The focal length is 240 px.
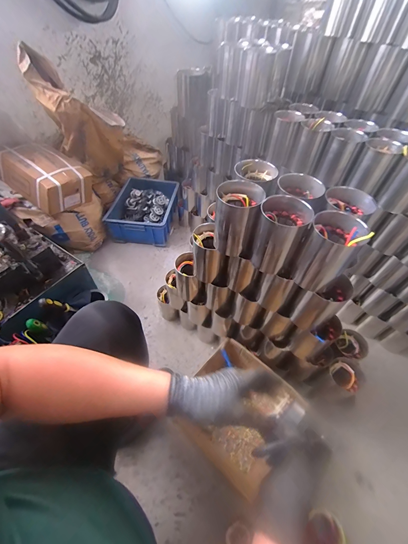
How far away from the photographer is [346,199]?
19.80 inches

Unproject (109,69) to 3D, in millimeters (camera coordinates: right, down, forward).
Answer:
(-508, -1091, 1310)

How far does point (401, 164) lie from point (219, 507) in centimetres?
99.6

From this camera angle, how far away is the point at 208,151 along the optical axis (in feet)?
3.171

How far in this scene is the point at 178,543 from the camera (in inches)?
23.90

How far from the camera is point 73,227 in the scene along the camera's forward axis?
1073 millimetres

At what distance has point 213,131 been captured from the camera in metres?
0.897

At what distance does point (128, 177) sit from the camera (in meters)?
1.351

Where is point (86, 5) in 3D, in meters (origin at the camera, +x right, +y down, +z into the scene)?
(-0.495, -1.121, 1.020)

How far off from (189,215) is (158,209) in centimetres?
16.4

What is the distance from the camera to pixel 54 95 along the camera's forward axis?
839 mm

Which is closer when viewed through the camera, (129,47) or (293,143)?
(293,143)

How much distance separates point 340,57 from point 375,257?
653mm

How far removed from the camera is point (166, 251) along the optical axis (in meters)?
1.223

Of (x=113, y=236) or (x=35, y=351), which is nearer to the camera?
(x=35, y=351)

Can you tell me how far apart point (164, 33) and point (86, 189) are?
1.124m

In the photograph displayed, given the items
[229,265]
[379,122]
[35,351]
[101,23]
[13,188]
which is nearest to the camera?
[35,351]

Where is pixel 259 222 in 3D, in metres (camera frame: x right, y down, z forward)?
(0.104, -0.093, 0.452)

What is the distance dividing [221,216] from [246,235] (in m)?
0.065

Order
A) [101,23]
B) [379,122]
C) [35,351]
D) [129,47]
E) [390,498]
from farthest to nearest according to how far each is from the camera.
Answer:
1. [129,47]
2. [101,23]
3. [379,122]
4. [390,498]
5. [35,351]

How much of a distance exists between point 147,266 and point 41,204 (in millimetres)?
498

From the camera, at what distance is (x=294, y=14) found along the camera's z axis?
1.633m

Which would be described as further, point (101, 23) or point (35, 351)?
point (101, 23)
